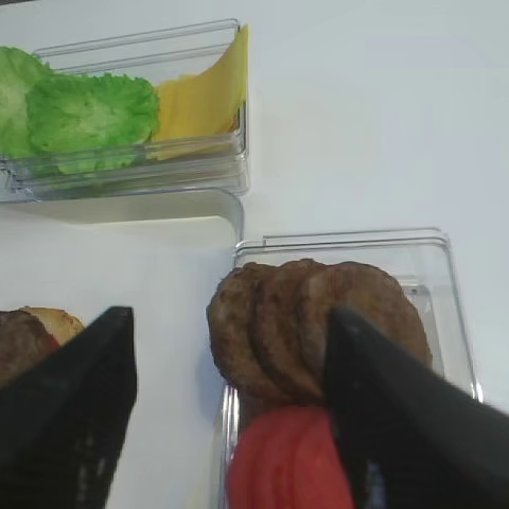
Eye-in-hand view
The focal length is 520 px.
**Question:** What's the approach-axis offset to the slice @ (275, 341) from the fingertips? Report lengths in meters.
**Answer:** Measured along the approach axis, the fingertips are short of the slice @ (275, 341) by 0.140m.

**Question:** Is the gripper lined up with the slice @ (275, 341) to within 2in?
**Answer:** no

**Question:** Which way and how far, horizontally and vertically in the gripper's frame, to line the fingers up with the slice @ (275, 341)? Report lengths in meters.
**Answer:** To center the slice @ (275, 341) on the tool axis, the gripper moves 0.025m to the right and 0.090m down.

